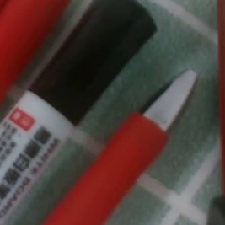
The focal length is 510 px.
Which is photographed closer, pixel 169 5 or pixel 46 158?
pixel 46 158

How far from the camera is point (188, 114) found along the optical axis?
138mm

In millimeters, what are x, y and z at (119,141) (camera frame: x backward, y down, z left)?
(-123, 7, -2)

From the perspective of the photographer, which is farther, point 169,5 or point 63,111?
point 169,5

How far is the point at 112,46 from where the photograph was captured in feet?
0.408

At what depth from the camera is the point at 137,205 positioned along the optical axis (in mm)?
134

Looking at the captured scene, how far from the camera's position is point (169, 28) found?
0.143m

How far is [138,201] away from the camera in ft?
0.439

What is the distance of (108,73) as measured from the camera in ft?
0.411

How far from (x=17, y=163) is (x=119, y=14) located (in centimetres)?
4.4

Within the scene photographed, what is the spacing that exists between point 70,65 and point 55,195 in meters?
0.034

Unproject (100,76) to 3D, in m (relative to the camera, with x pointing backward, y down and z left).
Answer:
(-0.124, -0.009, 0.003)

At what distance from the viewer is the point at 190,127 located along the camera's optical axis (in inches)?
5.42

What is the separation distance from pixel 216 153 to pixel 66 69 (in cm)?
4.6

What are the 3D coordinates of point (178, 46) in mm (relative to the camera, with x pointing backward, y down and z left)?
(-142, -18, -18)

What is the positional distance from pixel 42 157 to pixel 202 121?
0.147 feet

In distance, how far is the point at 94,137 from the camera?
0.134 meters

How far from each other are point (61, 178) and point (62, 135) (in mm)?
16

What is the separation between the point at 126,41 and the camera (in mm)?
126

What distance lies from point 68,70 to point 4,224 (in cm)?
4.4
